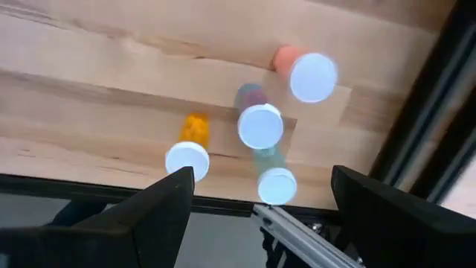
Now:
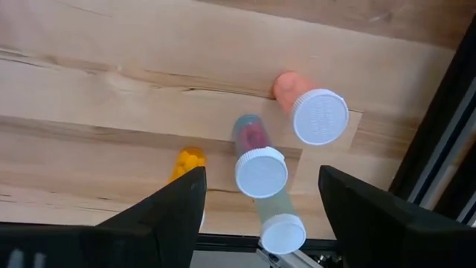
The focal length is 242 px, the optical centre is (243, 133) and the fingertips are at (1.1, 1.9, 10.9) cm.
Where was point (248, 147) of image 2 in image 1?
[249, 105]
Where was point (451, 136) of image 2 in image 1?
[429, 113]
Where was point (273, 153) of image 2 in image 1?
[271, 109]
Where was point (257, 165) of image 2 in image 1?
[257, 116]
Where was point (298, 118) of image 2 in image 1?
[293, 78]
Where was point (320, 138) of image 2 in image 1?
[312, 96]
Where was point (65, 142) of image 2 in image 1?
[82, 102]
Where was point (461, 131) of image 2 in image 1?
[438, 108]
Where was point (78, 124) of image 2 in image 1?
[95, 86]
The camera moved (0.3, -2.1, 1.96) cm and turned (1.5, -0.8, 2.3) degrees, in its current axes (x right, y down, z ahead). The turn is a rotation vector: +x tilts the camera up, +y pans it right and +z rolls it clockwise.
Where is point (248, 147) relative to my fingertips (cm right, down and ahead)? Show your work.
Match in image 1: (249, 105)
Lens distortion: small
Without the rotation = (249, 105) rotated by (-1.5, 0.8, -2.3) degrees = (251, 111)
Shift in y = 111 - 147 = -36 px
Pixels from centre = 111 - 133 = -22 px
Depth = (focal length * move down - pixels from centre * move ahead) / shift = (242 * (-2.1) - (-22) * 1.96) / (-36) = (-508.2 - (-43.12)) / (-36) = -465.08 / (-36) = 12.9 cm
Right of the camera = (x - centre x) * depth / focal length = (248 - 243) * 12.9 / 242 = 0.3 cm
Down from the camera = (y - centre y) * depth / focal length = (147 - 133) * 12.9 / 242 = 0.7 cm
Offset = (right, down, depth) - fingertips = (0.3, 0.7, 12.9) - (1.1, 1.9, 10.9) = (-0.8, -1.2, 2.0) cm
Between the fingers? no
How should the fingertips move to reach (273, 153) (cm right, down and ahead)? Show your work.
Match in image 1: (271, 109)
Lens distortion: small
Without the rotation = (271, 109) rotated by (-1.5, 0.8, -2.3) degrees = (274, 114)
Shift in y = 114 - 153 = -39 px
Pixels from centre = 114 - 133 = -19 px
Depth = (focal length * move down - pixels from centre * move ahead) / shift = (242 * (-2.1) - (-19) * 1.96) / (-39) = (-508.2 - (-37.24)) / (-39) = -470.96 / (-39) = 12.1 cm
Right of the camera = (x - centre x) * depth / focal length = (273 - 243) * 12.1 / 242 = 1.5 cm
Down from the camera = (y - centre y) * depth / focal length = (153 - 133) * 12.1 / 242 = 1.0 cm
Offset = (right, down, depth) - fingertips = (1.5, 1.0, 12.1) - (1.1, 1.9, 10.9) = (0.4, -0.9, 1.2) cm
Between the fingers? maybe
